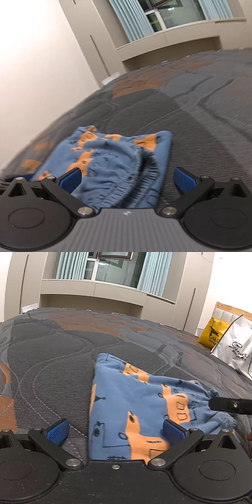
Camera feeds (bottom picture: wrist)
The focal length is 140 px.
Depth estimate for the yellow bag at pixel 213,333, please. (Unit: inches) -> 34.7 in.
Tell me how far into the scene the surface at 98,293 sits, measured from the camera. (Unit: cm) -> 154.1 cm.
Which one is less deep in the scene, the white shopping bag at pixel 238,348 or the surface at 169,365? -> The surface at 169,365.
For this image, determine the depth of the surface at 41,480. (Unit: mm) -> 41 mm.
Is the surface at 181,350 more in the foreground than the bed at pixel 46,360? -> No.
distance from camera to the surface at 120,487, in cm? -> 4.5 cm.
